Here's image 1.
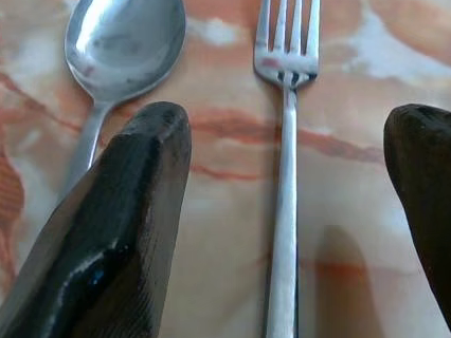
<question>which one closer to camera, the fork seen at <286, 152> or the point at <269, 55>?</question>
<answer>the fork seen at <286, 152></answer>
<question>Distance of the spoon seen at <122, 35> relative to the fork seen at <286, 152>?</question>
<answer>~6.6 centimeters</answer>
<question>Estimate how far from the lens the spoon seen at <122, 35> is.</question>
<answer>~13.9 centimeters</answer>
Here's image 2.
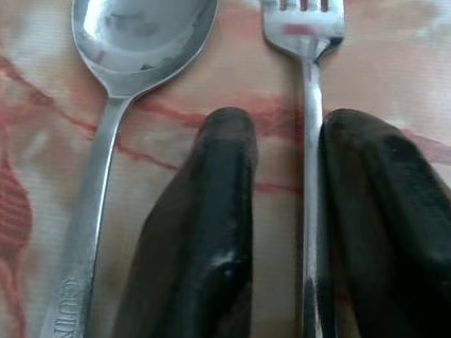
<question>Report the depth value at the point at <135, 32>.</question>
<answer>~10.9 centimeters</answer>
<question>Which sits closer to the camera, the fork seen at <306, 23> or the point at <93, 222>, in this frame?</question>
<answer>the point at <93, 222></answer>
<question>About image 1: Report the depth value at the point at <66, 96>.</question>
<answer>~14.4 centimeters</answer>
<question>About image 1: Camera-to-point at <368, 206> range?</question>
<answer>~12.4 centimeters</answer>
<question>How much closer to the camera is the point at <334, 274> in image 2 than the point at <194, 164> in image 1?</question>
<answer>3.2 centimeters</answer>
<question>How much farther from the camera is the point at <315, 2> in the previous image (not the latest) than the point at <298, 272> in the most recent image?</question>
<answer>7.8 centimeters</answer>
